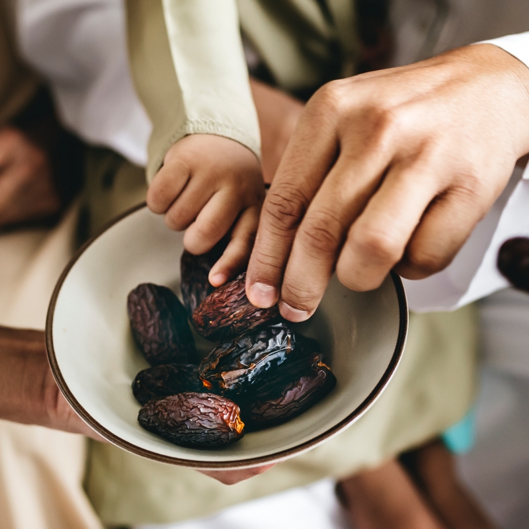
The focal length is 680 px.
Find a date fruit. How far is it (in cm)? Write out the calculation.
Pixel: (193, 420)
Endpoints: (137, 416), (243, 424)
Size in the image = √((243 − 137)² + (424 − 416)²) = 106 px
Physical size ≈ 4.3 cm
Distance = focal length × physical size / size in the image = 680 × 4.3 / 106 = 27.6 cm
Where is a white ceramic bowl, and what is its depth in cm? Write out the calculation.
Pixel: (118, 359)
Endpoints: (49, 322), (390, 377)
Size in the image = √((390 − 49)² + (377 − 322)²) = 345 px
Physical size ≈ 15.0 cm
Distance = focal length × physical size / size in the image = 680 × 15.0 / 345 = 29.6 cm
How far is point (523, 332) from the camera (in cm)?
45.4
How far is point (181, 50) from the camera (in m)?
0.36
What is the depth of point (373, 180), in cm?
25.0
